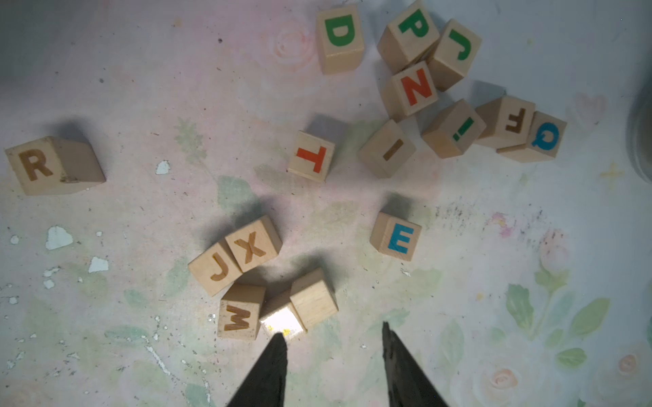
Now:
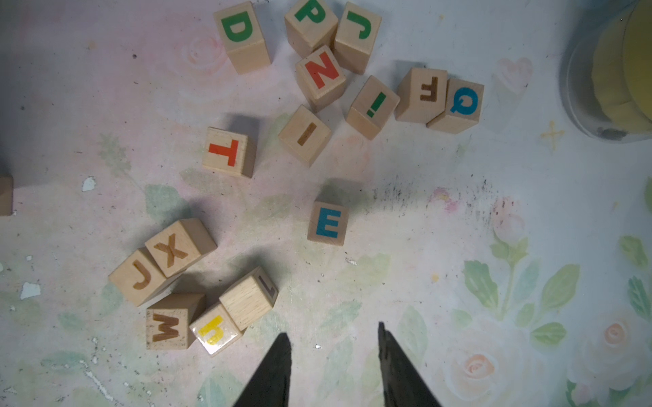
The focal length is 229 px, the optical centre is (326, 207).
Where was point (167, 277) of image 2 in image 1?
[243, 272]
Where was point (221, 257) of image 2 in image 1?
[285, 254]
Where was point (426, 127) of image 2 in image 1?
[496, 152]
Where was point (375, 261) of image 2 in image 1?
[428, 275]
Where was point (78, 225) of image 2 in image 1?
[149, 207]
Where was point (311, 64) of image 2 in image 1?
[407, 79]
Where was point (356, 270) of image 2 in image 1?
[409, 281]
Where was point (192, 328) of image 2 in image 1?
[261, 321]
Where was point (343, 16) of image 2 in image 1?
[445, 34]
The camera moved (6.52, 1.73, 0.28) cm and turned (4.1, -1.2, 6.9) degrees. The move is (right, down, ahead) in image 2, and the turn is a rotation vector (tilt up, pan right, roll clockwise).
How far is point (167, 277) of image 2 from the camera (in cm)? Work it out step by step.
Same point in image 1: (243, 272)
Lens distortion: small
Without the rotation = (243, 272) rotated by (-4.1, 1.2, -6.9) degrees = (256, 299)
Parallax in x = 256 - 167 = 89 px
Pixels from centre = 256 - 326 = -70 px
Depth = (focal length * move right - pixels from centre * move ahead) / parallax = (229 * 6.52 - (-70) * 0.28) / 89 = (1493.08 - (-19.6)) / 89 = 1512.68 / 89 = 17.0 cm
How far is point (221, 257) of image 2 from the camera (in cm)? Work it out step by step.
Same point in image 1: (285, 254)
Lens distortion: small
Without the rotation = (285, 254) rotated by (-4.1, 1.2, -6.9) degrees = (296, 276)
Parallax in x = 296 - 221 = 75 px
Pixels from centre = 296 - 326 = -30 px
Depth = (focal length * move right - pixels from centre * move ahead) / parallax = (229 * 6.52 - (-30) * 0.28) / 75 = (1493.08 - (-8.4)) / 75 = 1501.48 / 75 = 20.0 cm
